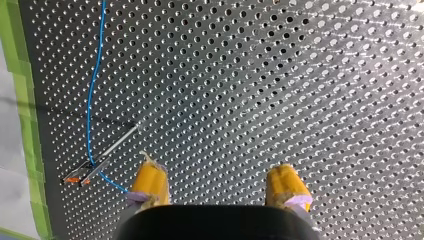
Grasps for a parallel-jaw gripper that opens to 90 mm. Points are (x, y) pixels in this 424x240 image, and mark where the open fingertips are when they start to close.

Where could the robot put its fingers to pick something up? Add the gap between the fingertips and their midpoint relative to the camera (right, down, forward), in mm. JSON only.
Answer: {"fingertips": [[85, 151], [89, 186]], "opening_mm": 57, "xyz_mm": [-165, 54, 398]}

